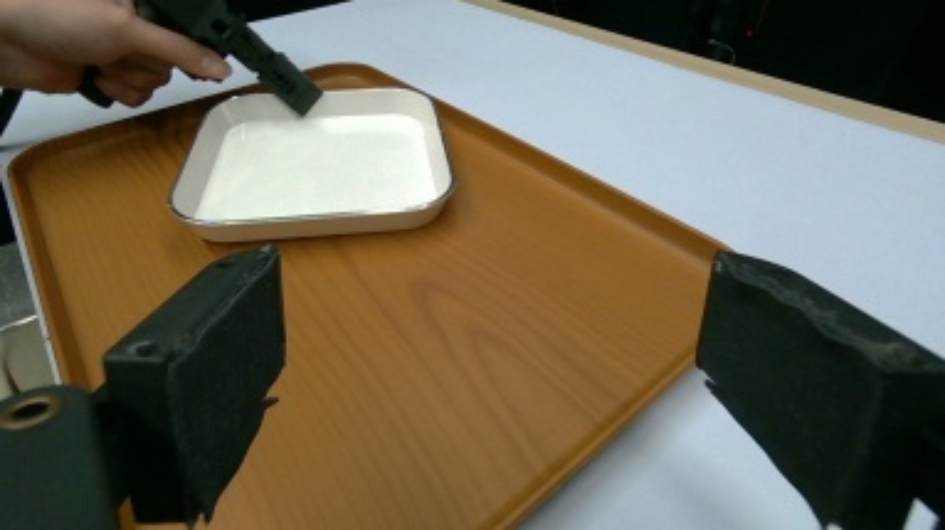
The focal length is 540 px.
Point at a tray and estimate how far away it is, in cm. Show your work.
Position in the image: (339, 171)
Endpoints: (184, 170), (448, 157)
Size in the image = √((448 − 184)² + (170 − 157)²) = 264 px
Real size ≈ 15.7 cm
Depth = focal length × real size ÷ size in the image = 540 × 15.7 ÷ 264 = 32.1 cm
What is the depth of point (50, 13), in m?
0.304
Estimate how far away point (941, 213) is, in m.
0.296
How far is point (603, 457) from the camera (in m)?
0.192
